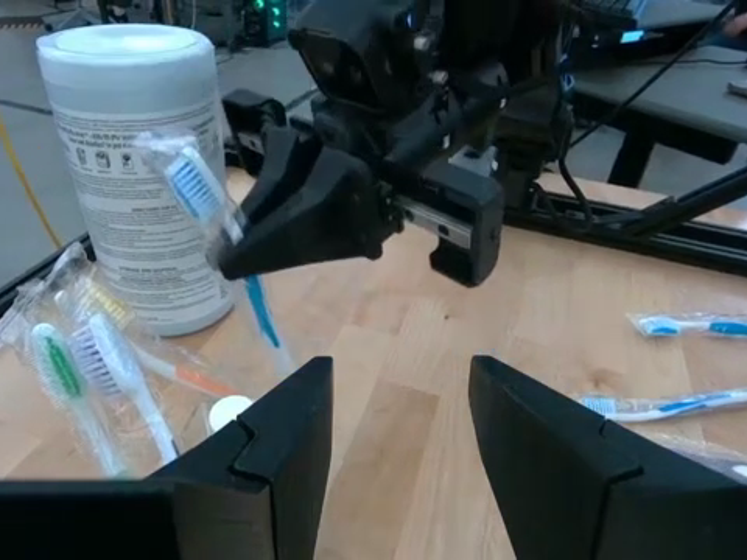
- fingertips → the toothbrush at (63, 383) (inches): 4.9
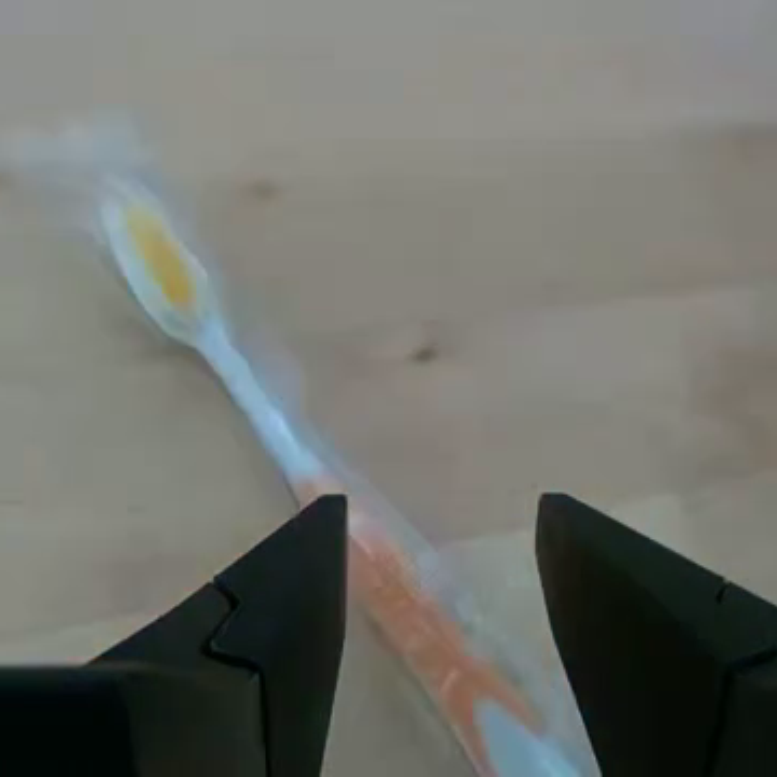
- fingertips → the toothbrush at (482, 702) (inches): 1.8
